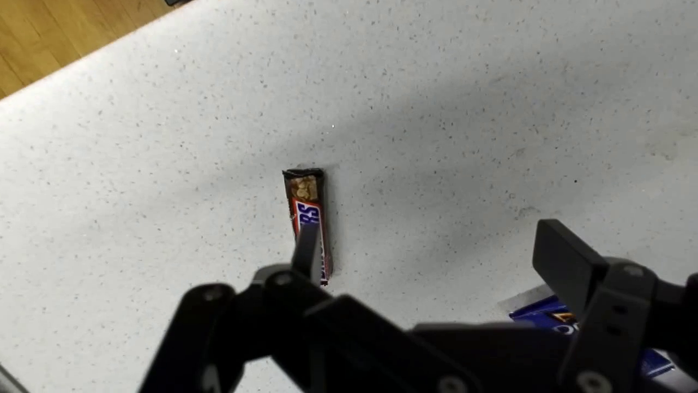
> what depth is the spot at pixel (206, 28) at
It's 30.9 cm away.
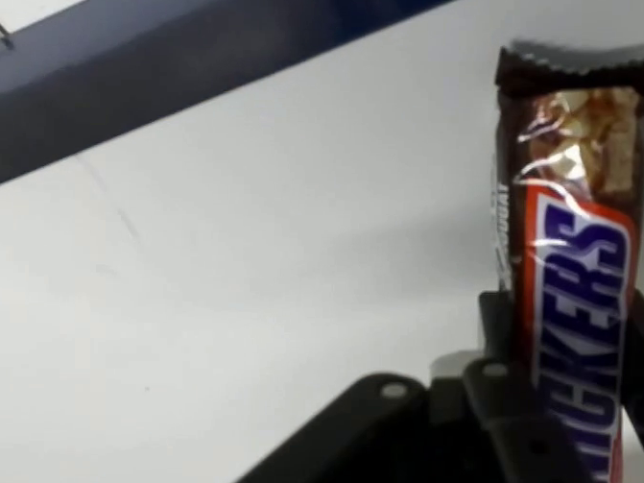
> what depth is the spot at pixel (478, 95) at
It's 15.2 cm away.
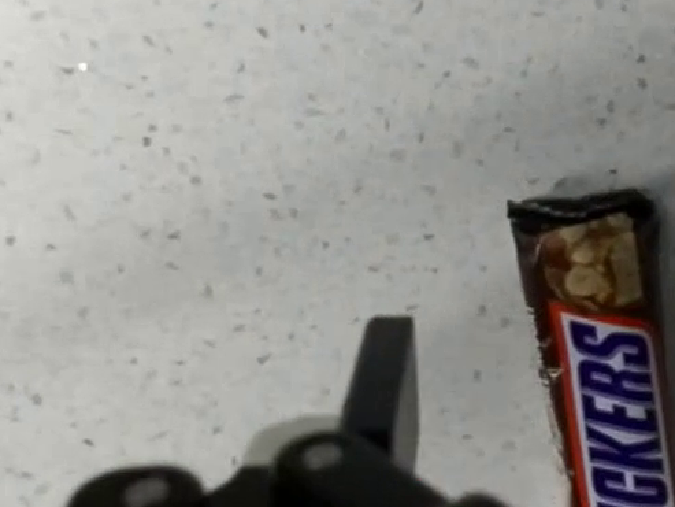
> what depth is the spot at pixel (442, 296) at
It's 24.9 cm away.
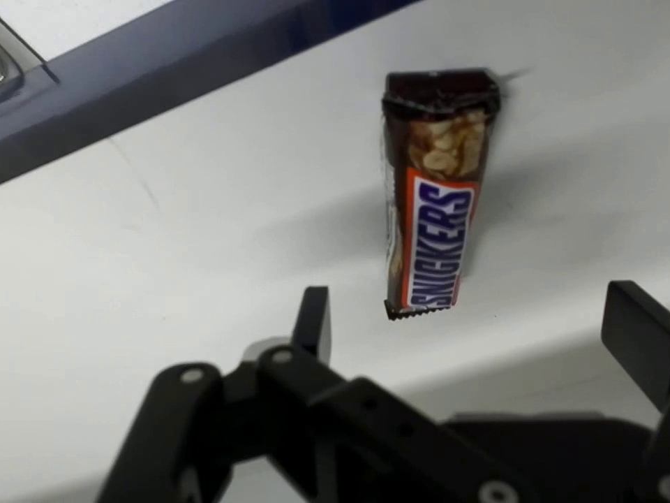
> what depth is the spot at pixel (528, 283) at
It's 23.4 cm away.
